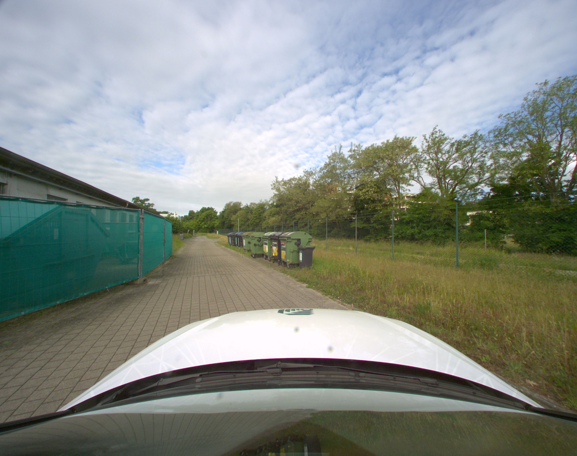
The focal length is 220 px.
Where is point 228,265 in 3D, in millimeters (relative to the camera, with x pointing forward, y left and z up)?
(8971, 2675, -1581)

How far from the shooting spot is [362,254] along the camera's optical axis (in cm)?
1222

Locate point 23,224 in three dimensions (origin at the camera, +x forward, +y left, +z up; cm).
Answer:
(342, 427, 3)

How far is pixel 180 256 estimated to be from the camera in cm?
1228

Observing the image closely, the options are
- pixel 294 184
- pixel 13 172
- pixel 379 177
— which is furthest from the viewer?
pixel 294 184

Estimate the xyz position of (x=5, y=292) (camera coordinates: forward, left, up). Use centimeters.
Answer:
(321, 427, -96)

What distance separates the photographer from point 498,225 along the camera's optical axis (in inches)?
771

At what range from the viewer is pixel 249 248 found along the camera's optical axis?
14.4 metres

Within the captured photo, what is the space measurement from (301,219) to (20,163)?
41183 mm

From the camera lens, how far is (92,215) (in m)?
4.51

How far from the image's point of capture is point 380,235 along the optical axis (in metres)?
27.8

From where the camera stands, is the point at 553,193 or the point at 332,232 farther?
the point at 332,232

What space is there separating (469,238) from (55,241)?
24.3 m

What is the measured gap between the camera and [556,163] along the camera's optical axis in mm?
14349

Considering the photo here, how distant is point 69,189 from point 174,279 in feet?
32.2

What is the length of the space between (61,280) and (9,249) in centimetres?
94

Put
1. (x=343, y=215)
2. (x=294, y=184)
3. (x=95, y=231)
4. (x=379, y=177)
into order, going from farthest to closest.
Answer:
(x=294, y=184)
(x=343, y=215)
(x=379, y=177)
(x=95, y=231)

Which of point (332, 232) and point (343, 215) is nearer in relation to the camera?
point (343, 215)

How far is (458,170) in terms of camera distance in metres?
20.5

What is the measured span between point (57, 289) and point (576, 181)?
2614 centimetres

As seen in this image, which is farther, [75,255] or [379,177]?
[379,177]

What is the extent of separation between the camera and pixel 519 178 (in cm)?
1611

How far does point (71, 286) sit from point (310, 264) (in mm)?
5981
